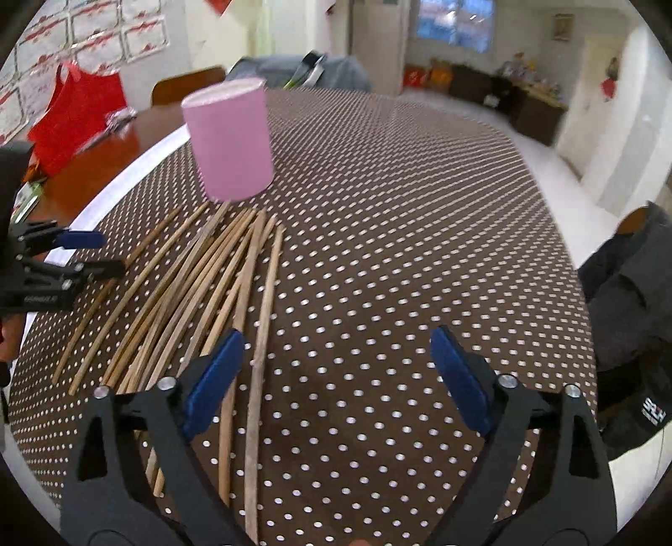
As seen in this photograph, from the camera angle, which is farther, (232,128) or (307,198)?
(307,198)

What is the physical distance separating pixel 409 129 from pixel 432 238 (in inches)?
10.64

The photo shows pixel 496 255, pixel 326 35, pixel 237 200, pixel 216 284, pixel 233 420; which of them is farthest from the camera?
pixel 326 35

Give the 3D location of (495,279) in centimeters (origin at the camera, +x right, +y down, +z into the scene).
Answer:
(14.5, 1.9, 20.8)

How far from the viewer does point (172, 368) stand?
0.145m

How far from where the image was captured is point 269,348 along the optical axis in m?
0.164

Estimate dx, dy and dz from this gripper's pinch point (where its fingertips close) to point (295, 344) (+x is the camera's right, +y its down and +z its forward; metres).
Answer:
(-0.030, 0.022, 0.039)

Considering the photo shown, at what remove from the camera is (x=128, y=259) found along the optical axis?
0.674ft

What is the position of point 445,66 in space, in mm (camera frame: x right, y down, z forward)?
(1797, -3203, 3189)

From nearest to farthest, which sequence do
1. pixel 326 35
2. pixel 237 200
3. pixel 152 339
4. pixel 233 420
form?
pixel 233 420
pixel 152 339
pixel 237 200
pixel 326 35

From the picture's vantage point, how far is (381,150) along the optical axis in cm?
34.9

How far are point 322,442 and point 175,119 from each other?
28.38 inches

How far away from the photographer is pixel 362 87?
621 millimetres

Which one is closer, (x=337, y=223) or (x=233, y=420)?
(x=233, y=420)

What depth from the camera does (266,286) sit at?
197 mm

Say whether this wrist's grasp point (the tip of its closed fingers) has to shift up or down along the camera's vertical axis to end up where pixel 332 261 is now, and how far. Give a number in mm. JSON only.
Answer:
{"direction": "up", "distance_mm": 34}

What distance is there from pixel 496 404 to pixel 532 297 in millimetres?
186

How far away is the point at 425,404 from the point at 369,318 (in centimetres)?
7.4

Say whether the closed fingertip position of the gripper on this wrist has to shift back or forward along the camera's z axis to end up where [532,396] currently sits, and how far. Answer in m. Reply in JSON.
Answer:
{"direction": "back", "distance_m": 0.072}

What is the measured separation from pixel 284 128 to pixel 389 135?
0.177m

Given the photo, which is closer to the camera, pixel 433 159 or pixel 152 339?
pixel 152 339

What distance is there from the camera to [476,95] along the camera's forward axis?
3.225m

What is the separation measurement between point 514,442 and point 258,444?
13.4cm

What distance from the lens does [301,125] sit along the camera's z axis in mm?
399

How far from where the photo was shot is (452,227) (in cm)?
25.2

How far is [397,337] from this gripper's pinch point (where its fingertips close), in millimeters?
62

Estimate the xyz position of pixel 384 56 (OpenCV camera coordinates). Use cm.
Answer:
(62.5, -271.4, 267.2)
